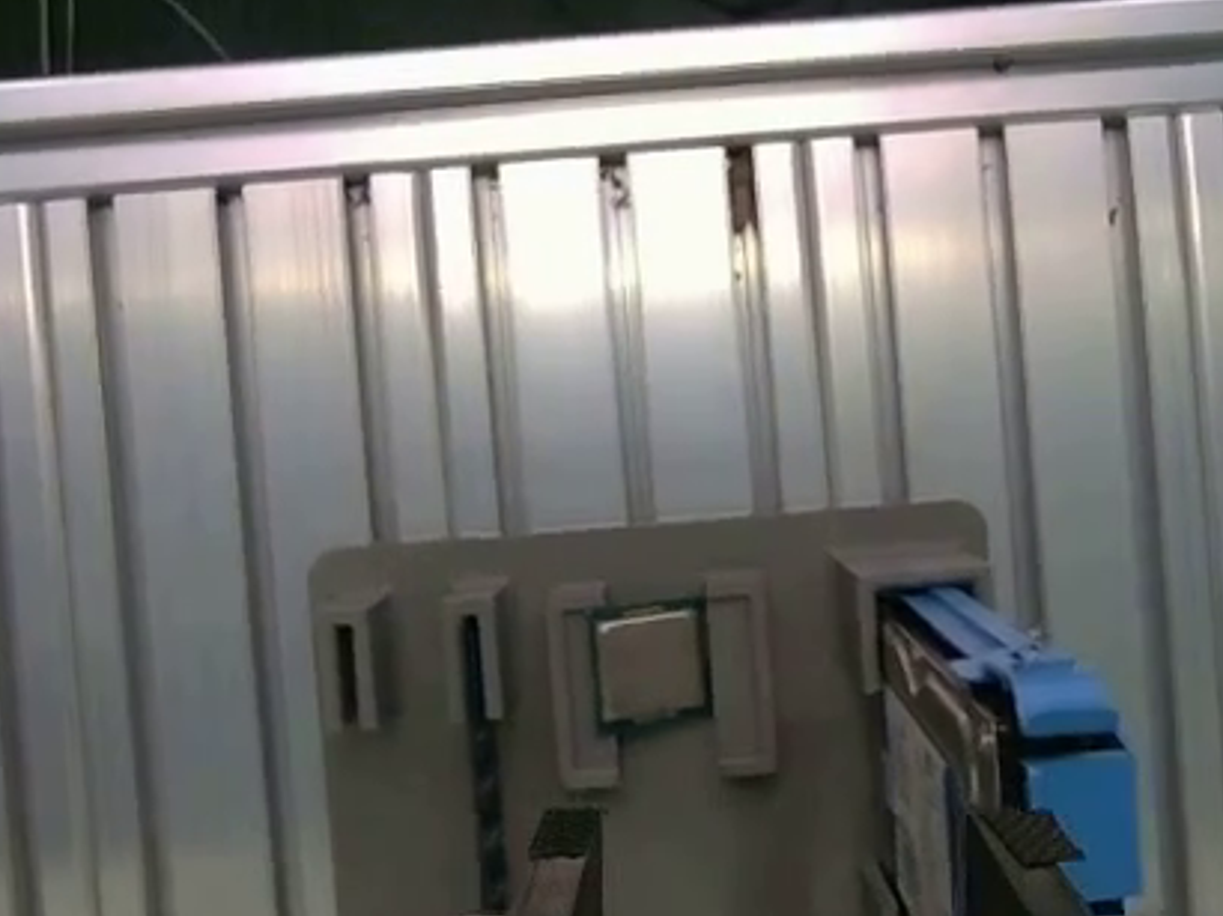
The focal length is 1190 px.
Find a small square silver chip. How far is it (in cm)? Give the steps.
Position in the image: (651, 663)
Endpoints: (644, 613), (654, 720)
Size in the image = sqrt((654 - 644)^2 + (720 - 613)^2) = 107 px
Physical size ≈ 3.2 cm
Depth = focal length * physical size / size in the image = 1190 * 3.2 / 107 = 35.6 cm
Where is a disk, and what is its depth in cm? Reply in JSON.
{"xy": [1003, 747], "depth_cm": 21.5}
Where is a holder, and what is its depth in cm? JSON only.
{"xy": [663, 568], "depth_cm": 36.1}
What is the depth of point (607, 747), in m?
0.353
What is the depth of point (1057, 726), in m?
0.208
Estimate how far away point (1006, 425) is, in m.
0.376
